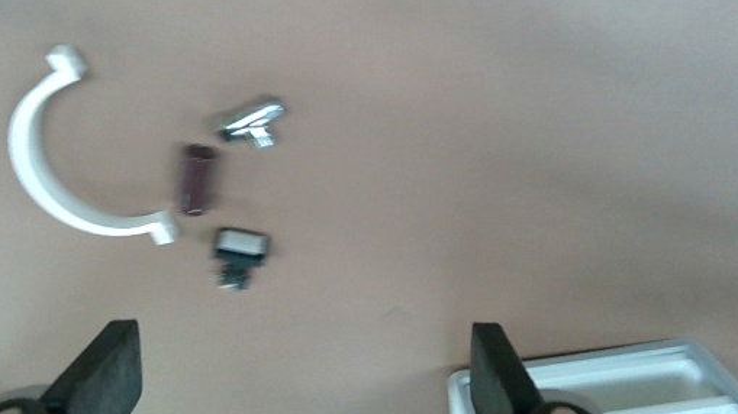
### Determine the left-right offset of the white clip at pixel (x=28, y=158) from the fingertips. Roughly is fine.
27 cm to the left

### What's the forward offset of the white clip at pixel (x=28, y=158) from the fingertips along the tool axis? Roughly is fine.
Approx. 34 cm

